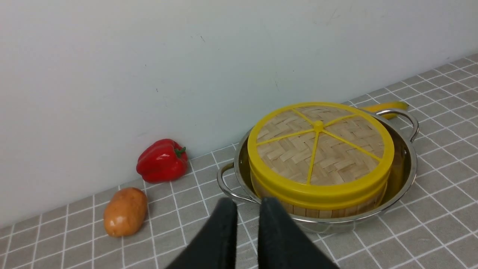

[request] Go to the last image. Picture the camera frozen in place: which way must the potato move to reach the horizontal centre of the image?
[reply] right
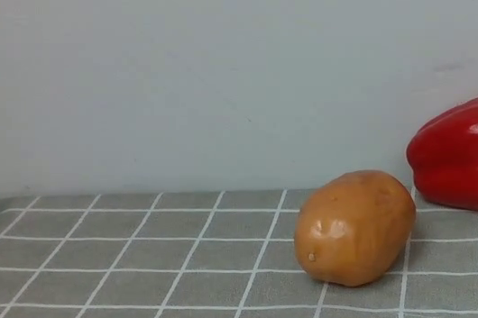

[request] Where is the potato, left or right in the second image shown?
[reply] right
